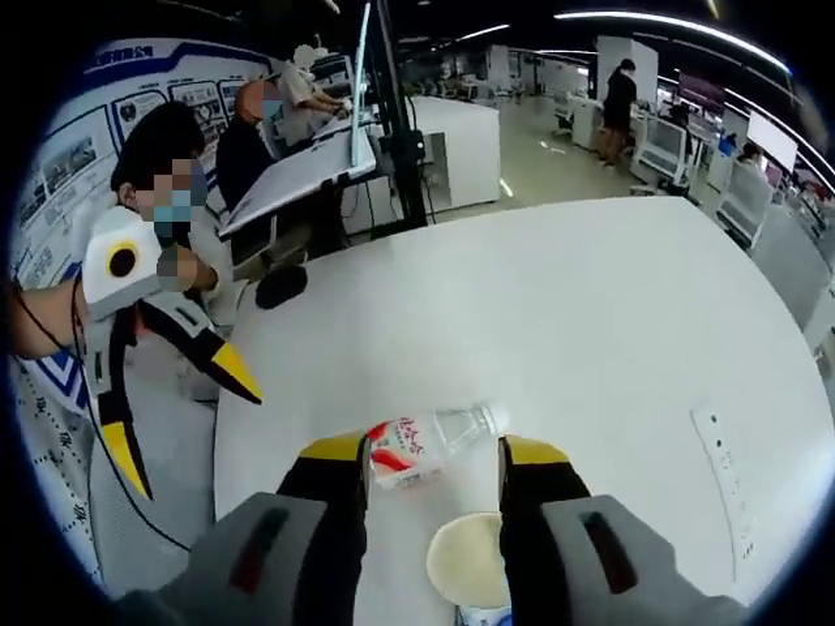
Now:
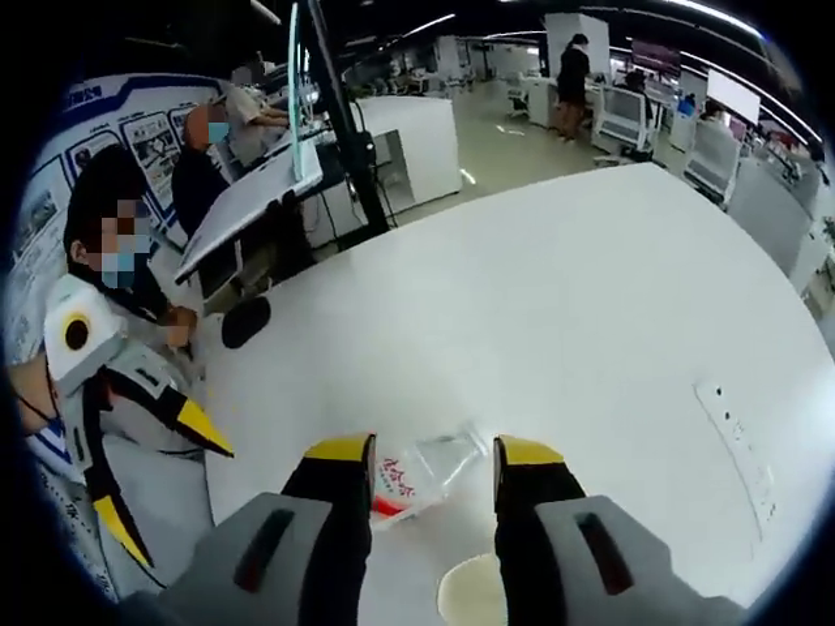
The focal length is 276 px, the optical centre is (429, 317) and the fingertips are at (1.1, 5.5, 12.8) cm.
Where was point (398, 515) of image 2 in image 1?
[405, 472]
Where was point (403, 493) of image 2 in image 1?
[413, 451]
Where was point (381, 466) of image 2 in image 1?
[397, 425]
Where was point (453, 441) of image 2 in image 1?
[464, 414]
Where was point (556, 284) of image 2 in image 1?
[576, 296]
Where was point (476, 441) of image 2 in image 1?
[485, 418]
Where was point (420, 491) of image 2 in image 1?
[429, 452]
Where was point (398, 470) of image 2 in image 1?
[412, 429]
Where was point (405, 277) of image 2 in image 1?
[439, 269]
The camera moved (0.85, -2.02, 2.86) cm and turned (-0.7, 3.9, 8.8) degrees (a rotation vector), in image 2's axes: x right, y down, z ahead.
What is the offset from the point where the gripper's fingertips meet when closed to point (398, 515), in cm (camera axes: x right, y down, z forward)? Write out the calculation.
Same point in image 1: (405, 472)
Lens distortion: too large to triangulate
Estimated depth ≈ 15.4 cm
Right of the camera ≈ -2.2 cm
Down from the camera ≈ 13.8 cm
Offset = (right, down, depth) − fingertips = (-2.2, 13.8, 15.4) − (1.1, 5.5, 12.8) = (-3.3, 8.3, 2.6) cm
Is that point where the fingertips would close? no
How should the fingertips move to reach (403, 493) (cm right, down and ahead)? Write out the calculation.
Same point in image 1: (413, 451)
Lens distortion: too large to triangulate
Estimated depth ≈ 15.9 cm
Right of the camera ≈ -1.8 cm
Down from the camera ≈ 12.0 cm
Offset = (right, down, depth) − fingertips = (-1.8, 12.0, 15.9) − (1.1, 5.5, 12.8) = (-2.9, 6.5, 3.1) cm
Is that point where the fingertips would close? no
